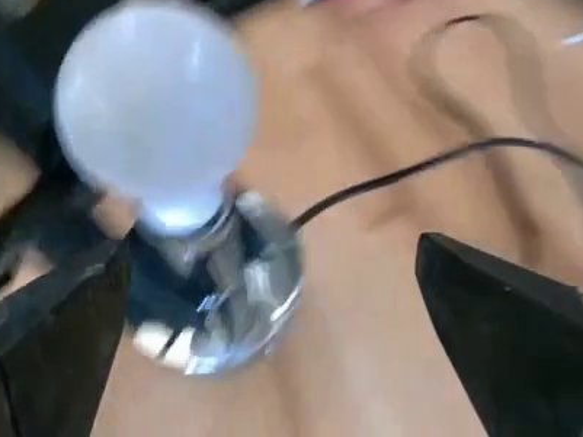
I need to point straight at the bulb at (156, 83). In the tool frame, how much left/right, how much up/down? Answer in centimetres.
3.2 centimetres to the left, then 3.4 centimetres up
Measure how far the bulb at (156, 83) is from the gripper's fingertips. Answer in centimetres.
5.7 centimetres
